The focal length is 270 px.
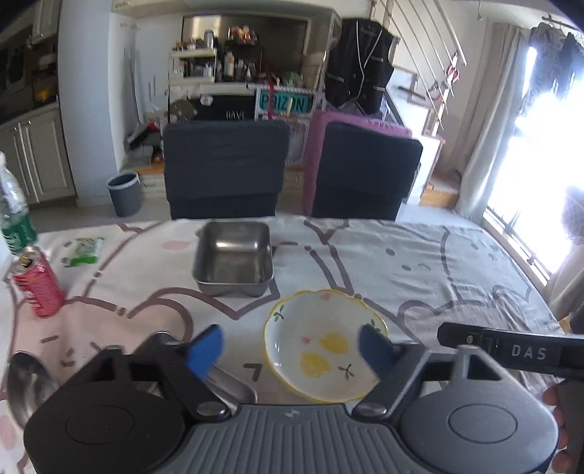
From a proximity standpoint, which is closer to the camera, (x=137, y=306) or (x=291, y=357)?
(x=291, y=357)

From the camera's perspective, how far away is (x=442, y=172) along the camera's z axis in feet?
8.645

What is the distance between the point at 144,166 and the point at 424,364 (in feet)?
7.172

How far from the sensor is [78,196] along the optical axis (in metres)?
1.661

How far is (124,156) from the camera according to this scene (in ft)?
5.636

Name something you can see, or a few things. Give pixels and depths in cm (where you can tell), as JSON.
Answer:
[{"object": "red can", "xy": [38, 283]}, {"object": "flowered bowl", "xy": [326, 345], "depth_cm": 32.5}, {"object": "green packet", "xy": [85, 251], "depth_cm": 38.0}, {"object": "spoon", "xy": [26, 383]}, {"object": "water bottle", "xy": [15, 215]}, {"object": "square steel dish", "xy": [234, 258], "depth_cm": 42.7}]

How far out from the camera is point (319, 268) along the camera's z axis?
0.435 meters

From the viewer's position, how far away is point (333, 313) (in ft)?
1.137

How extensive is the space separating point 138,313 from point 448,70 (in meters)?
2.471

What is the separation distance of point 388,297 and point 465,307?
160 mm

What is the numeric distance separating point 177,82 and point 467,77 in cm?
274.5

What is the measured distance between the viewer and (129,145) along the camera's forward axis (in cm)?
174.1

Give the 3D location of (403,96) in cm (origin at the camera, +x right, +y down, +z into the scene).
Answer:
(84.5, -128.1, 163.7)

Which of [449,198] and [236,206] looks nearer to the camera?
[236,206]

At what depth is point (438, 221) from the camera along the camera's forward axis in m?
2.220

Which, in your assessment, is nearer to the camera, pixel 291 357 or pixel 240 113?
pixel 291 357

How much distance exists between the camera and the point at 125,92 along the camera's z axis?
147.4cm

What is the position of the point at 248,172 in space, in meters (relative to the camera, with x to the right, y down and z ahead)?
(-0.135, -0.296, 0.817)
